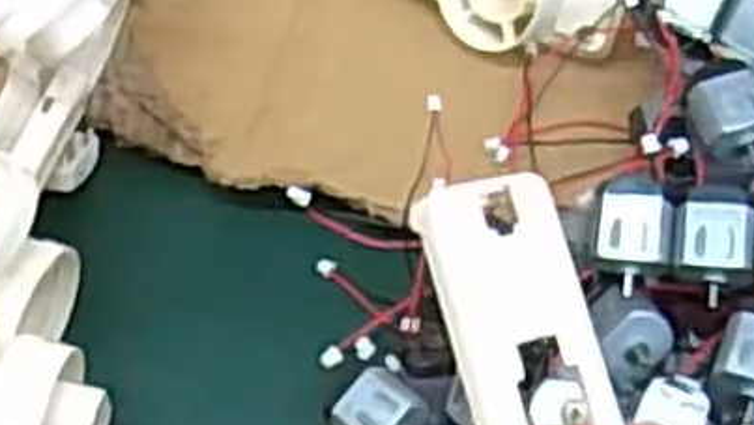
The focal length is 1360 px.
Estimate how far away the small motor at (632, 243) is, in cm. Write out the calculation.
Edge pixels: (638, 174), (627, 295)
Actual size ≈ 2.9 cm
Apparent size = √((638 - 627)² + (295 - 174)²) = 121 px
Distance from the camera = focal length × actual size / apparent size = 1360 × 2.9 / 121 = 32.6 cm
